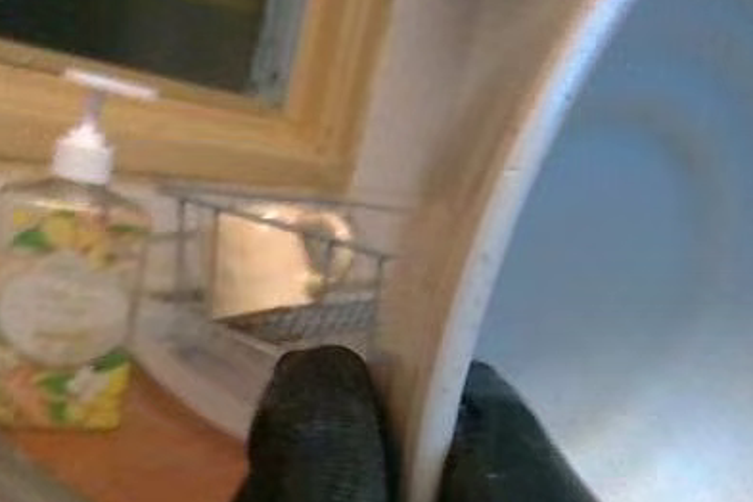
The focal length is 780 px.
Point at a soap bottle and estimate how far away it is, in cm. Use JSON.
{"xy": [54, 353], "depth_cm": 38.9}
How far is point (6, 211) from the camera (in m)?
0.37
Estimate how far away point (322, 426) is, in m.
0.07
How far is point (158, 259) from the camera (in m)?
0.57
